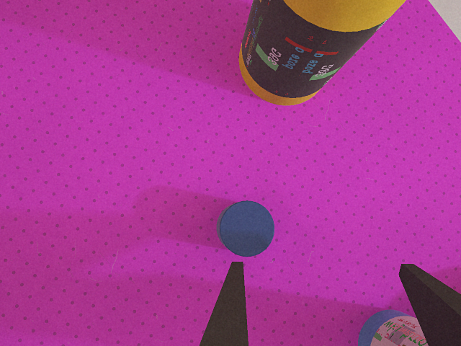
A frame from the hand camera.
1. How far away does the cylinder at 246,227 sit from the point where this was shot in cm? Answer in a sentence.
As far as I can tell, the cylinder at 246,227 is 18.8 centimeters from the camera.
2. What's the range from the camera to the spot at 167,60 in cm? Answer in a sentence.
In this image, the depth of the spot at 167,60 is roughly 22.6 centimeters.
3. The spot at 329,265: more than 54 centimeters from the lens or not?
No
4. I'd like the distance from the camera to the spot at 62,114. (Unit: cm) Answer in a sentence.
The spot at 62,114 has a depth from the camera of 21.5 centimeters.
5. Distance from camera to the spot at 21,277: does it exceed 43 centimeters?
No
6. The cylinder at 246,227 to the spot at 167,60, how far in cm? Answer in a sentence.
From the cylinder at 246,227 to the spot at 167,60 it is 11.7 centimeters.
